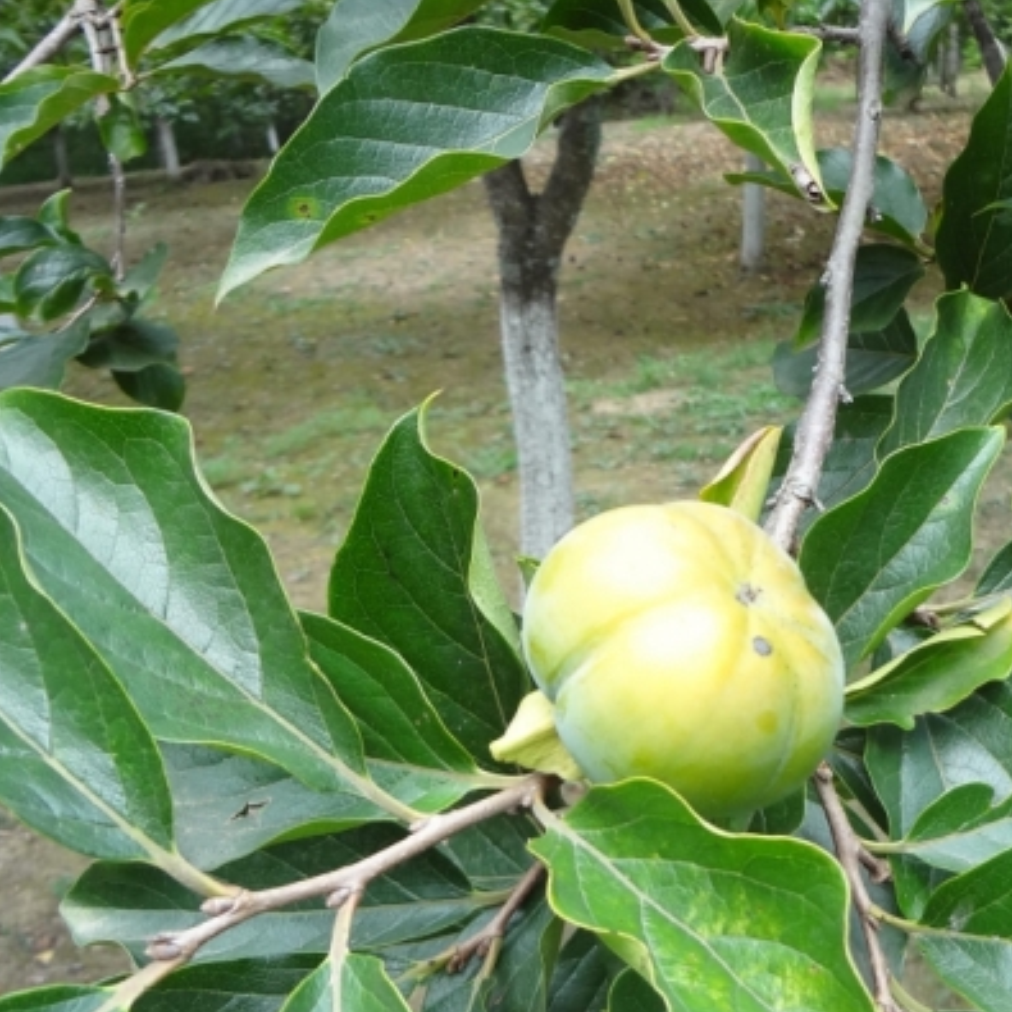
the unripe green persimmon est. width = 0.062 meters
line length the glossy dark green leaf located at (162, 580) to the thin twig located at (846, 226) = 0.196 meters
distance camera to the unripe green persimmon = 0.277 meters
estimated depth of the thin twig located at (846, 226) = 0.405 meters
